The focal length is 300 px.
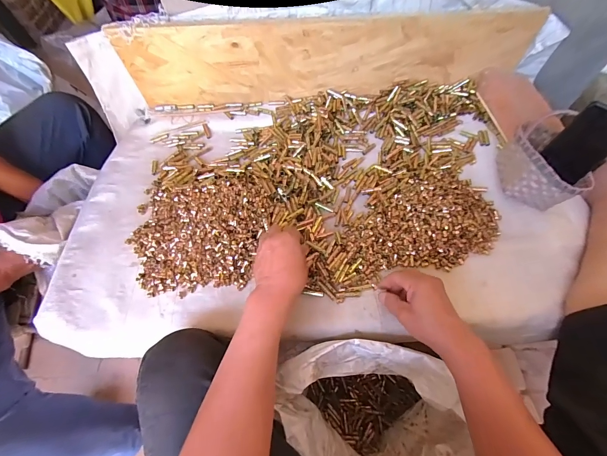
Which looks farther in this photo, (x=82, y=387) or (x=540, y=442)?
(x=82, y=387)

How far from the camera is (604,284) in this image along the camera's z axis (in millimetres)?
437

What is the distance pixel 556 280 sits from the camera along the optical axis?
0.478 m

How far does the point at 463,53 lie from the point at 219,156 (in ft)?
1.958

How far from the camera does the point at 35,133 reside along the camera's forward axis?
0.735 m

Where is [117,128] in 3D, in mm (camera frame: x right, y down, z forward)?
(-483, -259, 792)

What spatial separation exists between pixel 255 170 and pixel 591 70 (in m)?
0.841

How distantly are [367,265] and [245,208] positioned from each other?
24.2 cm

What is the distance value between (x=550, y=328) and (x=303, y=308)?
38.7cm

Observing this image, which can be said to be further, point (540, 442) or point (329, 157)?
point (329, 157)

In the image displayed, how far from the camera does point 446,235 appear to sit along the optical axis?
518mm

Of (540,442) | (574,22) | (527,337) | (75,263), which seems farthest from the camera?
(574,22)

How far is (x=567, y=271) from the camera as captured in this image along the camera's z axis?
0.482m

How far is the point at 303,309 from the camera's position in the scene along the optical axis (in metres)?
0.489

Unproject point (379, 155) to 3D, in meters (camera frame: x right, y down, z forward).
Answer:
(0.169, -0.159, 0.657)

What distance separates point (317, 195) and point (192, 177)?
26.9cm

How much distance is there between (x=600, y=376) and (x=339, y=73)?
0.708m

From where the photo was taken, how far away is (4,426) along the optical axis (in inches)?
16.83

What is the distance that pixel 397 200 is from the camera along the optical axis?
573mm

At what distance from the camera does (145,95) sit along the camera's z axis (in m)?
0.754

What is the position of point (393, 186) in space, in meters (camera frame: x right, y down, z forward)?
(0.183, -0.083, 0.597)

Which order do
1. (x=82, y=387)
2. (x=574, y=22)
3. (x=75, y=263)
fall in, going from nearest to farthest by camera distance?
(x=75, y=263) → (x=574, y=22) → (x=82, y=387)

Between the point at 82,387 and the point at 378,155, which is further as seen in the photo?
the point at 82,387
